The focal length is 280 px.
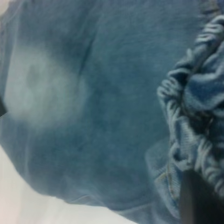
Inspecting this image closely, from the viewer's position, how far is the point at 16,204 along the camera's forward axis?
46.4 centimetres

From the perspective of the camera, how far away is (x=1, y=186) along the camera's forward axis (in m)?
0.510

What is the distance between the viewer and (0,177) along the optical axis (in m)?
0.515

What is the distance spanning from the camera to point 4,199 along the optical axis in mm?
500

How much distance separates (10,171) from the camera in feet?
1.602

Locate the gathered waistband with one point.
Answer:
[211,116]

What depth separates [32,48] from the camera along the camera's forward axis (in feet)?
1.183
